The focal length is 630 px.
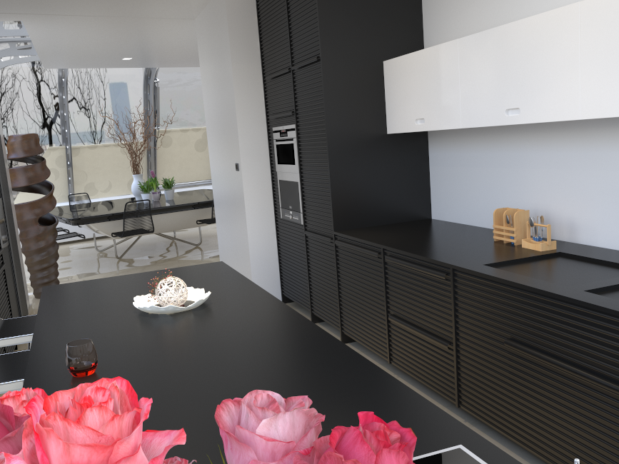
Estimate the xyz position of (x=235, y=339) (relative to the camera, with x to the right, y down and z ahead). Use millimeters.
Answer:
(-264, 382, 2237)

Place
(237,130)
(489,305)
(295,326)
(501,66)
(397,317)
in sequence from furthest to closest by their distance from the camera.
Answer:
(237,130), (397,317), (501,66), (489,305), (295,326)

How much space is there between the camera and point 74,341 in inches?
79.2

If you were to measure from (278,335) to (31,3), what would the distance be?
4.74m

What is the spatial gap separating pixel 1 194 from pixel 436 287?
3968 millimetres

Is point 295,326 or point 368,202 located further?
point 368,202

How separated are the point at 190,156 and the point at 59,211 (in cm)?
395

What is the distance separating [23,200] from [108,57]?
145 inches

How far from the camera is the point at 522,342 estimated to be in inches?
109

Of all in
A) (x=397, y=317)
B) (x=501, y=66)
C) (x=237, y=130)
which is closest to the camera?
(x=501, y=66)

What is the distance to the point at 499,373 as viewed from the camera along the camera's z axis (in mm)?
2939

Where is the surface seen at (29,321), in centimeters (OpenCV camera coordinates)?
(-141, 45, 315)

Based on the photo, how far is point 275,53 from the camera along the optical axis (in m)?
5.34

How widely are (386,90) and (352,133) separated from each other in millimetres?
396

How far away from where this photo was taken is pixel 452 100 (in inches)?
151

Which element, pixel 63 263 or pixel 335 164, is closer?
pixel 335 164

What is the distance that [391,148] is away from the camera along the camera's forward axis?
468 cm

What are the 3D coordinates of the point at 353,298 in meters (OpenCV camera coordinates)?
(0.31, 0.47, 4.45)

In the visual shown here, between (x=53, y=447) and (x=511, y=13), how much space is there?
4.01 metres

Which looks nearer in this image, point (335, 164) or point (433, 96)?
point (433, 96)

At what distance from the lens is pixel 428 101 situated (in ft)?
13.4

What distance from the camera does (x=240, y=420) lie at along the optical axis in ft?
1.05

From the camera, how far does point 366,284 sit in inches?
166
